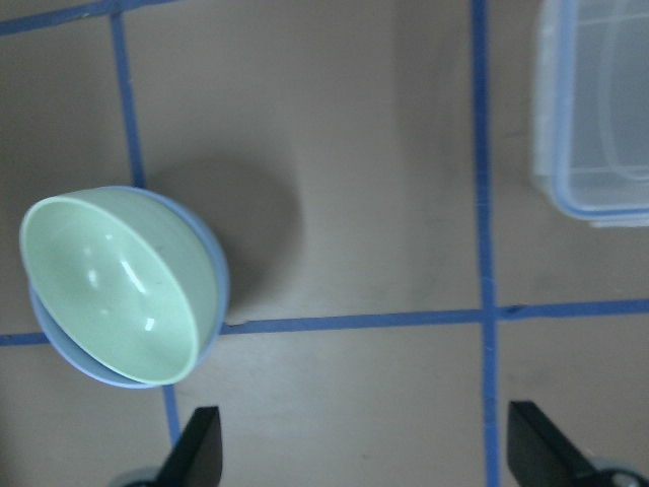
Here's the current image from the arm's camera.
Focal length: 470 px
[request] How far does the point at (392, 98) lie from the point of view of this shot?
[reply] About 31 centimeters
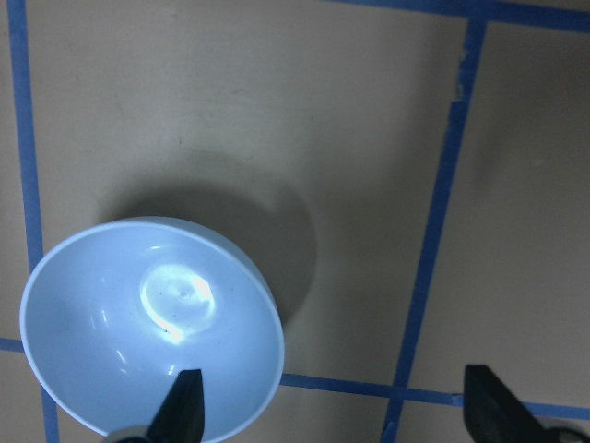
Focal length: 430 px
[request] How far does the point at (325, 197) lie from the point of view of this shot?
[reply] About 23 centimeters
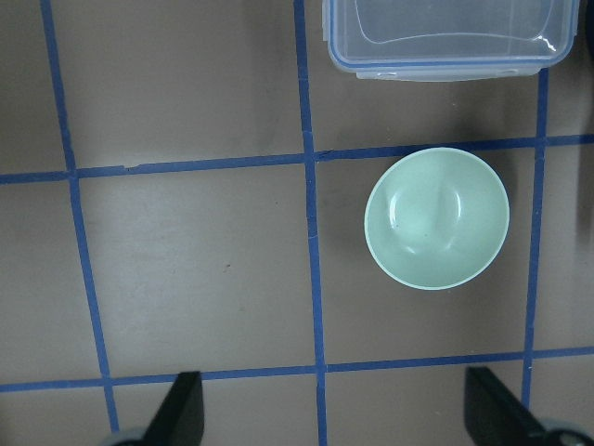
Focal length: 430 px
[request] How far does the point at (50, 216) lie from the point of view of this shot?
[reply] About 46 centimeters
